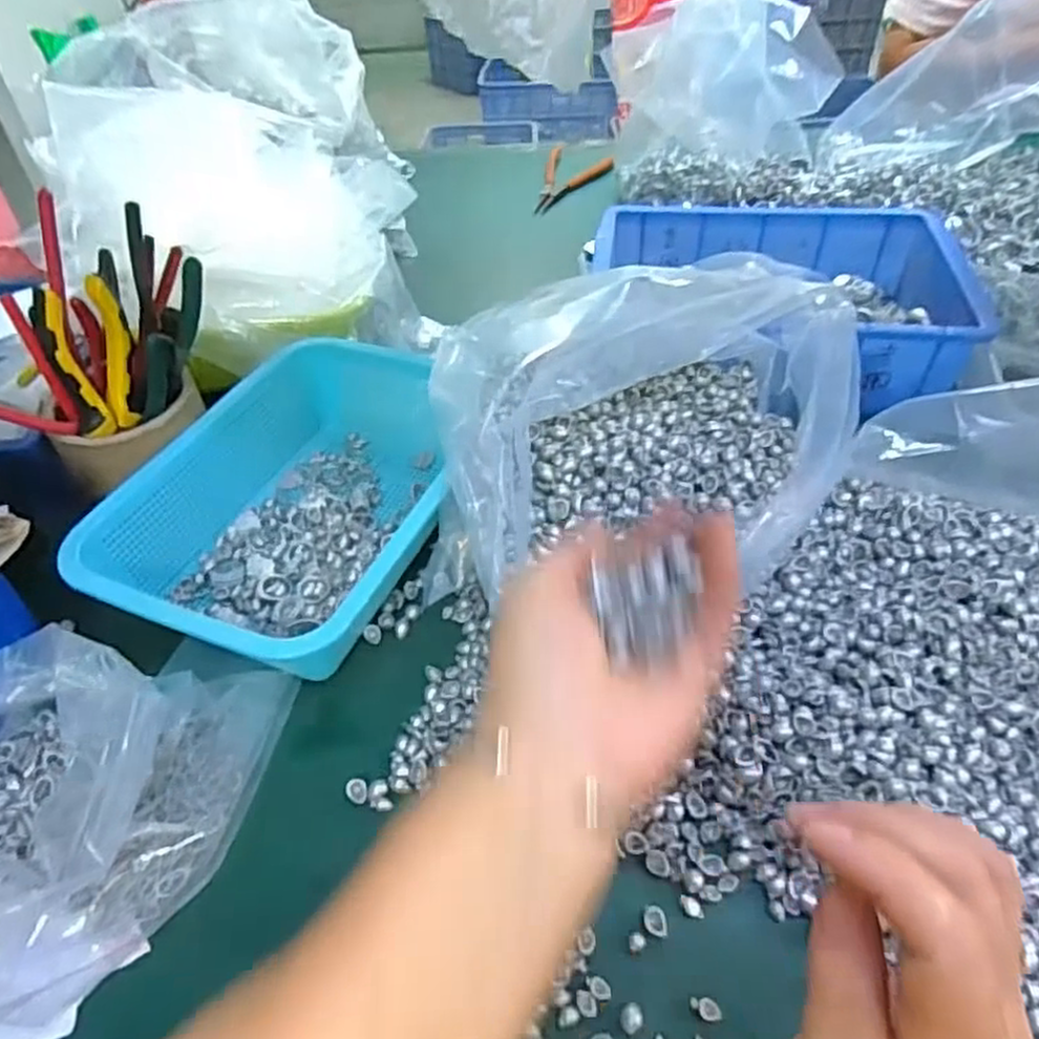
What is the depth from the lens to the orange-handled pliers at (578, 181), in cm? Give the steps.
Edges: (533, 211), (614, 162)
Physical span across the line of sight: about 11.9 cm
Span in the image = sqrt((614 - 533)^2 + (211 - 162)^2) = 95 px
Focal length: about 750 px
Distance from the camera = focal length * physical span / span in the image = 750 * 11.9 / 95 = 93.9 cm
